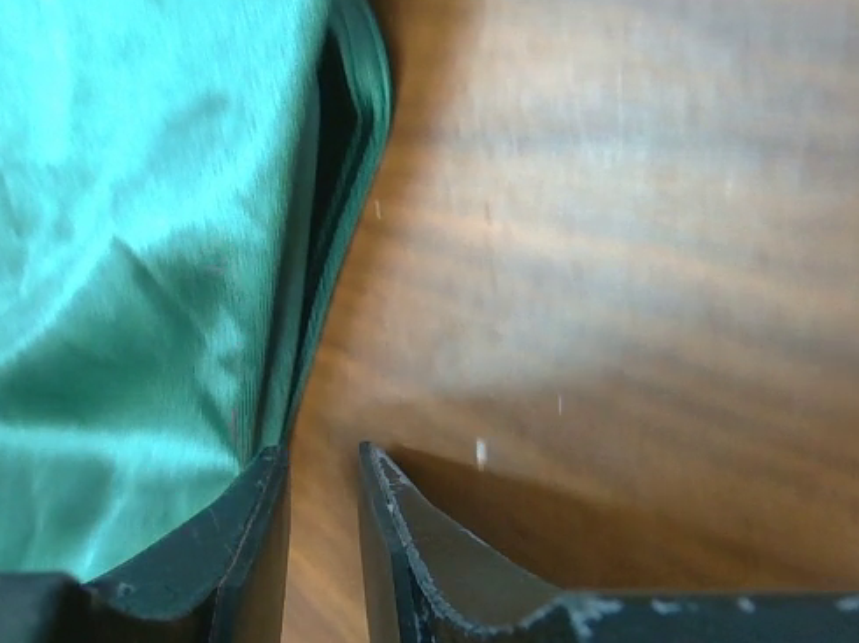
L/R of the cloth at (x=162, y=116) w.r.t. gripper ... left
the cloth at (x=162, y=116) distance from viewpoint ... 177 millimeters
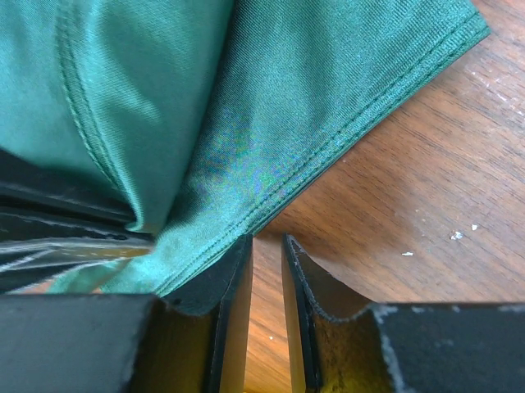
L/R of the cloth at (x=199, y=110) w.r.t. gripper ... left
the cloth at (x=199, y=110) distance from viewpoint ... 123 millimeters
